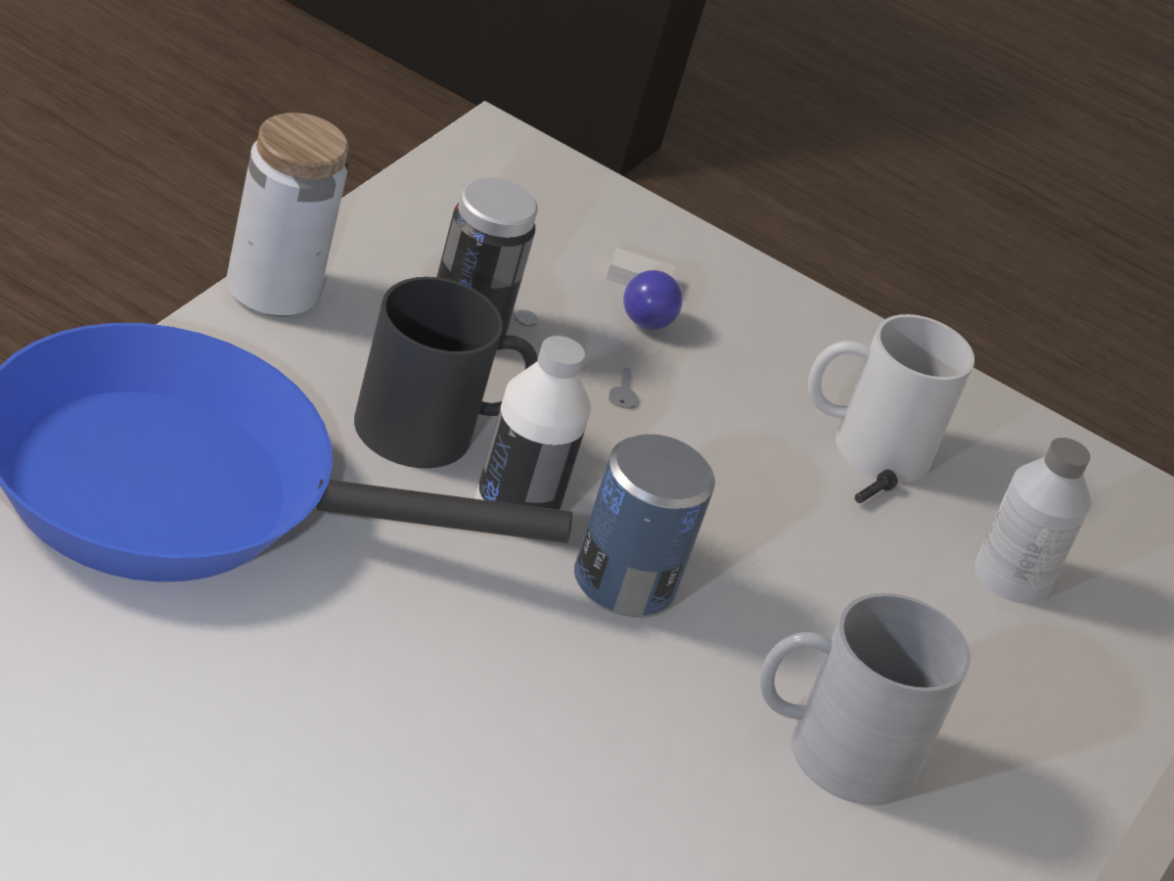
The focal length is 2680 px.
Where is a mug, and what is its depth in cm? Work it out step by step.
Position in the image: (897, 394)
Edges: (851, 463), (914, 315)
Span in the image = √((914 - 851)² + (463 - 315)²) = 161 px
Physical span ≈ 12.2 cm
Distance = focal length · physical span / span in the image = 2680 · 12.2 / 161 = 203.1 cm
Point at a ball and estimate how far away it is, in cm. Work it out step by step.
Position in the image: (653, 300)
Edges: (623, 300), (682, 300)
Span in the image = 682 - 623 = 59 px
Physical span ≈ 4.6 cm
Distance = focal length · physical span / span in the image = 2680 · 4.6 / 59 = 208.9 cm
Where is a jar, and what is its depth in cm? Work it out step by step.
Position in the image: (490, 241)
Edges: (446, 241), (525, 264)
Span in the image = √((525 - 446)² + (264 - 241)²) = 82 px
Physical span ≈ 6.1 cm
Distance = focal length · physical span / span in the image = 2680 · 6.1 / 82 = 199.4 cm
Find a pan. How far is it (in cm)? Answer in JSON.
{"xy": [187, 456], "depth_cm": 185.8}
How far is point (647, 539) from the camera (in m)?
1.80
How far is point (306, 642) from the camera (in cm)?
175.3
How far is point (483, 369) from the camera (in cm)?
188.0
